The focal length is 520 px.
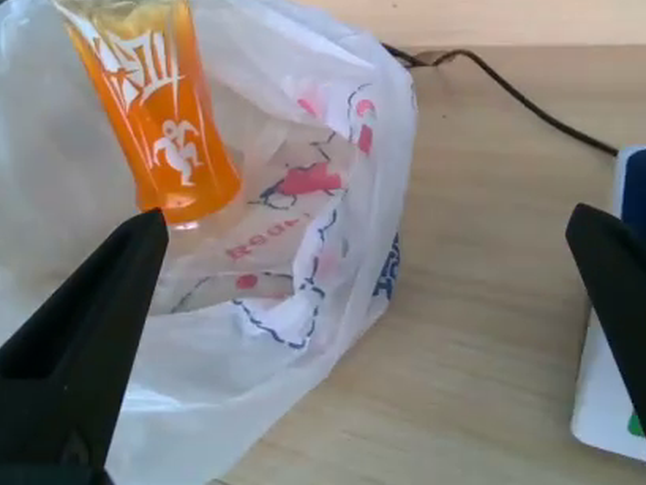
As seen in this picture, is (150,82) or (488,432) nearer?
(488,432)

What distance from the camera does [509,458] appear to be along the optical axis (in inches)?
7.41

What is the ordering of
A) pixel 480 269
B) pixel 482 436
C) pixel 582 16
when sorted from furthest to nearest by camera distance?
pixel 582 16 → pixel 480 269 → pixel 482 436

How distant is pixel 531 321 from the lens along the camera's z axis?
0.774 ft

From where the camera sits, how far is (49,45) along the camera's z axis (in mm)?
319

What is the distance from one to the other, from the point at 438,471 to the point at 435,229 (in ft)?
0.480

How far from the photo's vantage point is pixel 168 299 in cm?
28.7

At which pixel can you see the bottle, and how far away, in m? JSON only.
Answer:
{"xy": [153, 119], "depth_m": 0.300}

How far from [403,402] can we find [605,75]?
0.353 meters

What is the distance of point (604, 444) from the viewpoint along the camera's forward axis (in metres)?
0.184

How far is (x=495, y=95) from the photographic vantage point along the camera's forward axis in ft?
1.407

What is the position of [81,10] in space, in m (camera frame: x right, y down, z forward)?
(-0.118, -0.113, 0.254)

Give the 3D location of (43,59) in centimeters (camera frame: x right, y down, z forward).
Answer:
(-17.1, -11.2, 31.8)

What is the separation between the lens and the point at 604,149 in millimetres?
333

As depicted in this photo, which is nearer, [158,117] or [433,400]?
[433,400]

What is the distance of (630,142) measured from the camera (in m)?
0.341

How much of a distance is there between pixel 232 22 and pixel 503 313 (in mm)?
236

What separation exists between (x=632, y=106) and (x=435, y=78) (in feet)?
0.567
